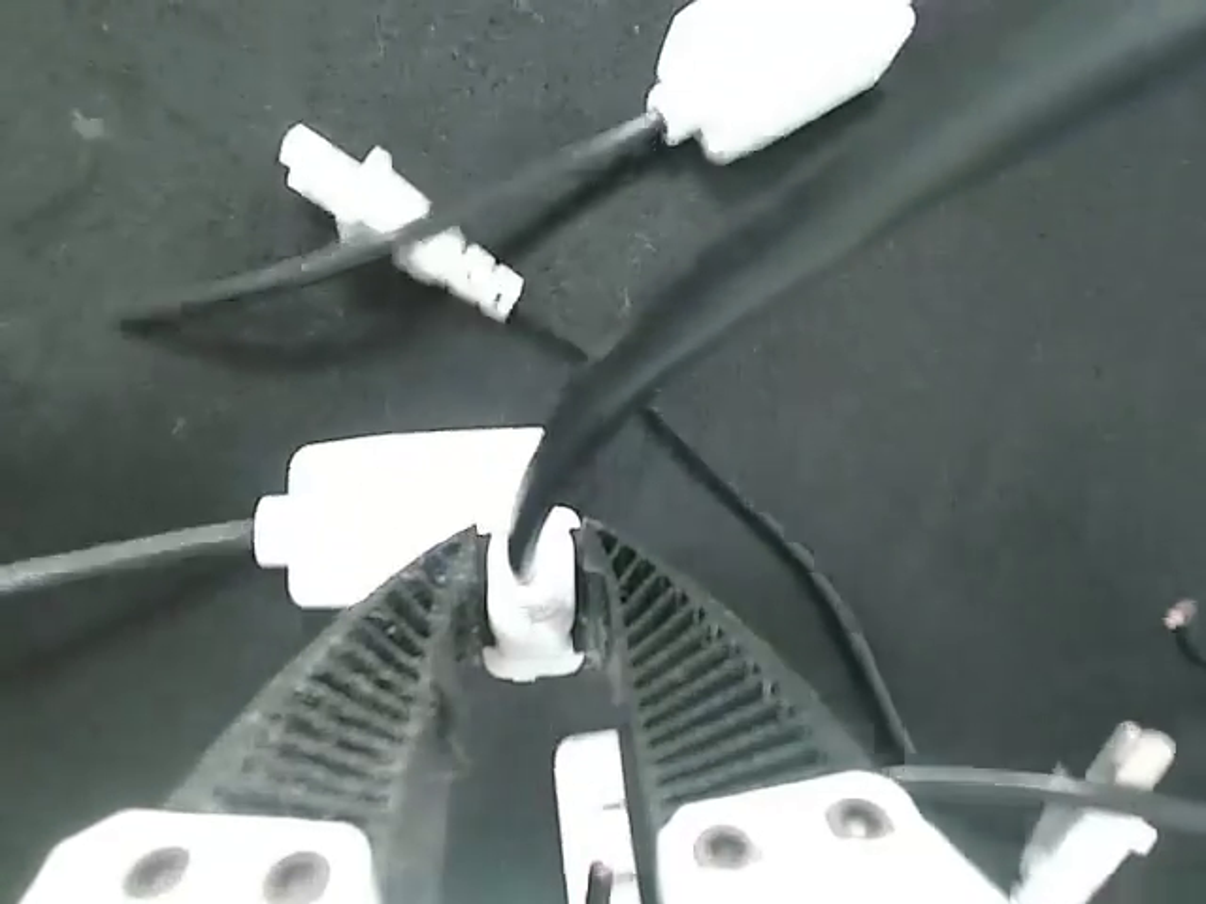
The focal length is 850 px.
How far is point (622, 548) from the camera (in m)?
0.123
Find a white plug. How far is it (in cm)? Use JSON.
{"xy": [750, 70], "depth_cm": 18.2}
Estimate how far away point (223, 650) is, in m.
0.168
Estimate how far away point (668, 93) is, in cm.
18.8
